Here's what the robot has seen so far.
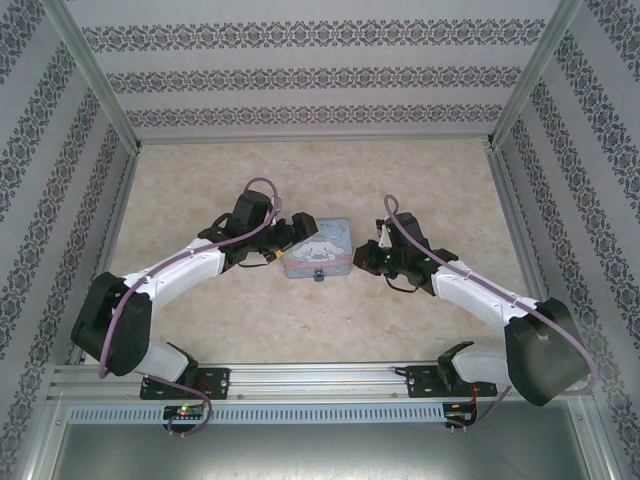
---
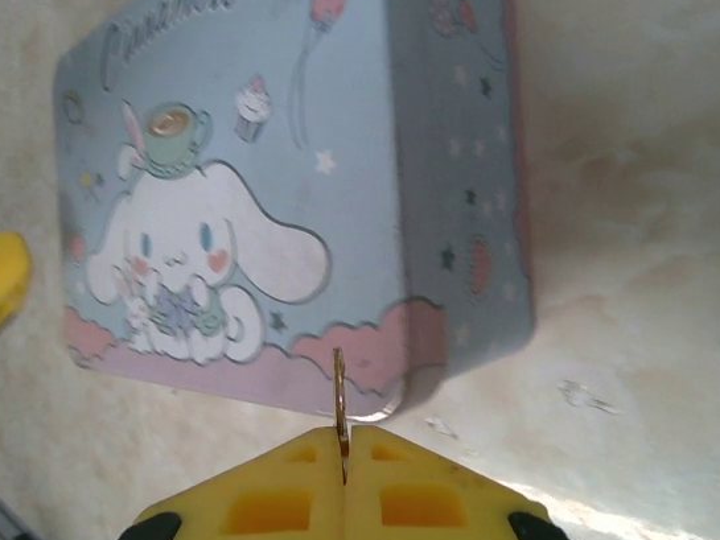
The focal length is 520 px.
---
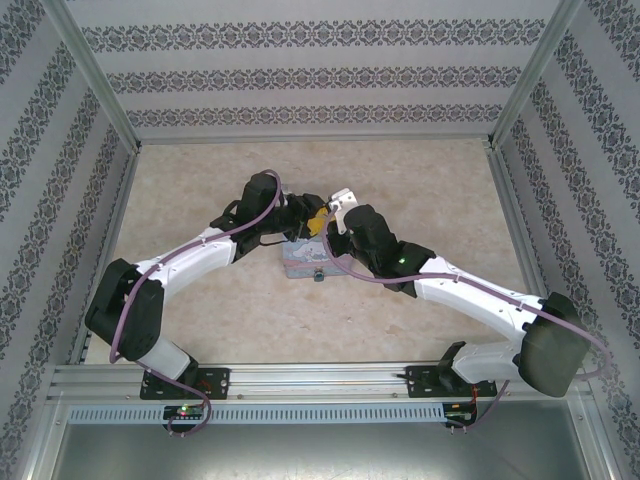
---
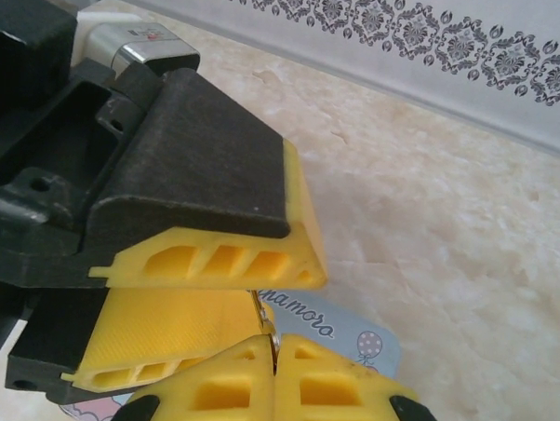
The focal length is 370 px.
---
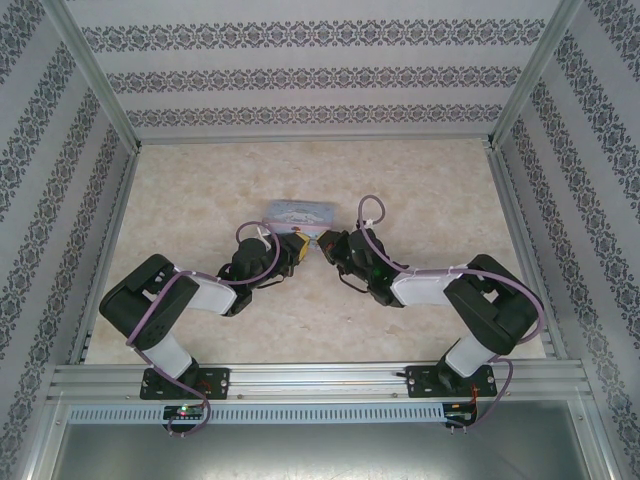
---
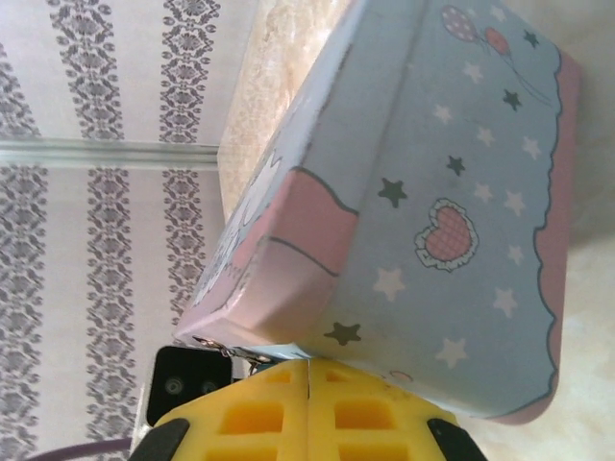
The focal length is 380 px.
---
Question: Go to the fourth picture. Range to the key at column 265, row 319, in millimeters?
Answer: 128 mm.

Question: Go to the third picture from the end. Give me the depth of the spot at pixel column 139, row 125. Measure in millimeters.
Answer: 77 mm.

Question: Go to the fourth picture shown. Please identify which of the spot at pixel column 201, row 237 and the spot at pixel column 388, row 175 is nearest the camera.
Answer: The spot at pixel column 201, row 237.

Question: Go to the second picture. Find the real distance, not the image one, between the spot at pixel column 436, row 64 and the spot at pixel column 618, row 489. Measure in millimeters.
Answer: 129 mm.

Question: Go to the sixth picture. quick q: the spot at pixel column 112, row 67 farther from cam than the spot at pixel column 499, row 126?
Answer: Yes.

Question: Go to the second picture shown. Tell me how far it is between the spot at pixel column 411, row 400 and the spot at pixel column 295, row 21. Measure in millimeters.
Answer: 90 mm.

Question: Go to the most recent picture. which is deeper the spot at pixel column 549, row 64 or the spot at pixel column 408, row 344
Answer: The spot at pixel column 549, row 64.

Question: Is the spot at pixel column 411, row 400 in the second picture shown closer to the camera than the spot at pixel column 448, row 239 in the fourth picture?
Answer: Yes.

